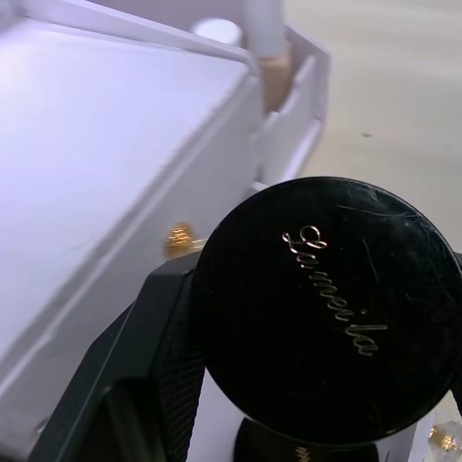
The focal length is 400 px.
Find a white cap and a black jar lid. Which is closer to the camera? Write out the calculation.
White cap: at (263, 25), depth ~ 24.3 cm
Black jar lid: at (332, 310), depth ~ 7.0 cm
Depths: 7.0 < 24.3
Closer to the camera: black jar lid
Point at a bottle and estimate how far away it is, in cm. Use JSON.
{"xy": [267, 44], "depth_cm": 25.2}
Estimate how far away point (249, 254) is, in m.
0.073
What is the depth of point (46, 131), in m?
0.144
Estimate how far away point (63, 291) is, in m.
0.104
